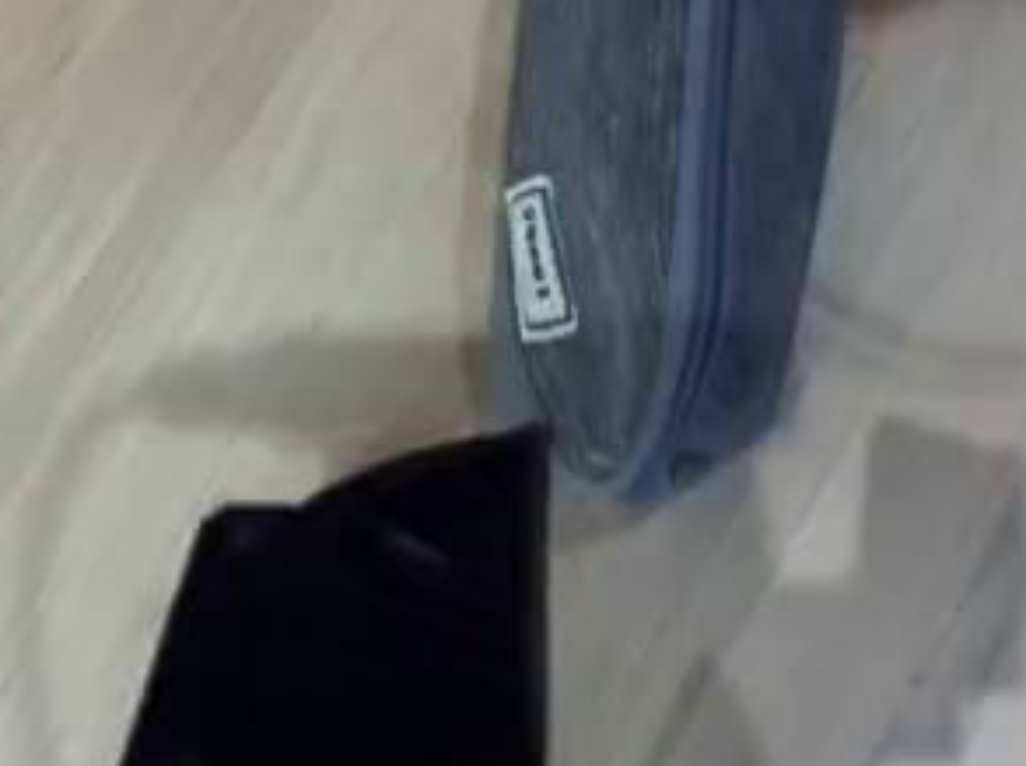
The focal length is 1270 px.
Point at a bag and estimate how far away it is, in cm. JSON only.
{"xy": [670, 68], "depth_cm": 25.6}
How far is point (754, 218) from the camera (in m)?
0.277
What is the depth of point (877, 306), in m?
0.350
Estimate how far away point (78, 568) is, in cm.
32.9
